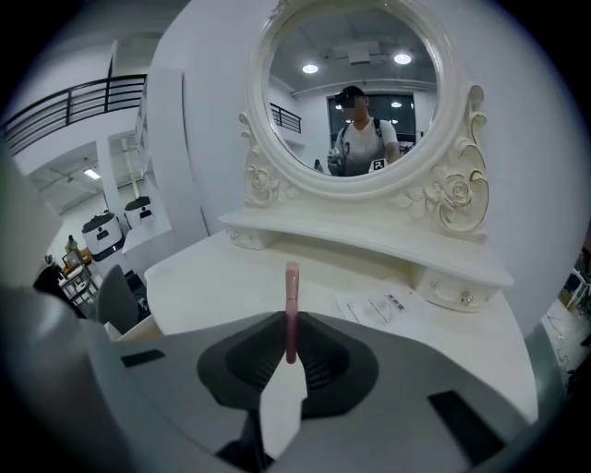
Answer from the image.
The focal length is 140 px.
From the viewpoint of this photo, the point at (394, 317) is eighteen centimetres away.
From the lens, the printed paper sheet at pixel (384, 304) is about twenty centimetres away.
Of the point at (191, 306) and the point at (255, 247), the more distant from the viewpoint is the point at (255, 247).
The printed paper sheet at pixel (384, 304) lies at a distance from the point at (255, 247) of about thirty-five centimetres.
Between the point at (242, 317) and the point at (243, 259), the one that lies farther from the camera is the point at (243, 259).
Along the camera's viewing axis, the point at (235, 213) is forty-six centimetres out.
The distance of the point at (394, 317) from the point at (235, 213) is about fifty-one centimetres.
